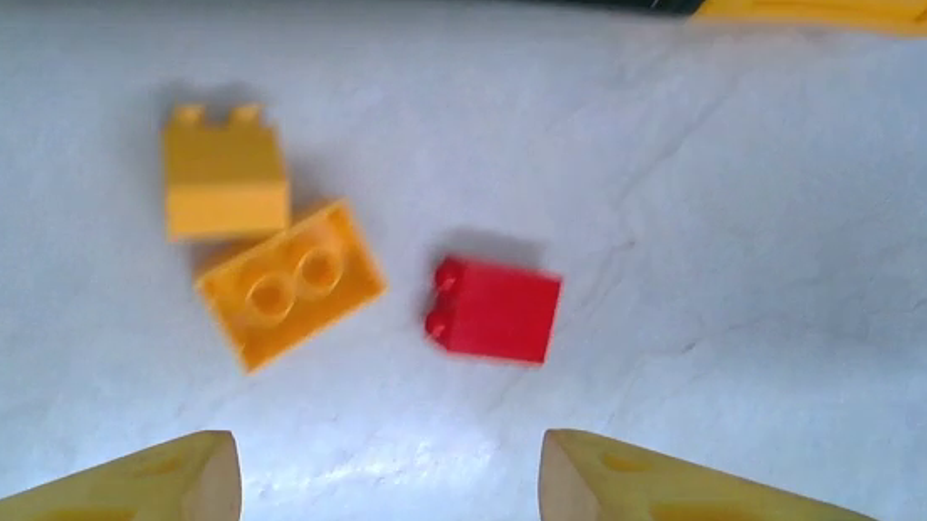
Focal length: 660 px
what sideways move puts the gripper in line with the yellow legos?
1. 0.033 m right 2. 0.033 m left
2
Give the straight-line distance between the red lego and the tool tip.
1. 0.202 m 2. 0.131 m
2
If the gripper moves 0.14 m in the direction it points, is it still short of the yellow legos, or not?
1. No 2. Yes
1
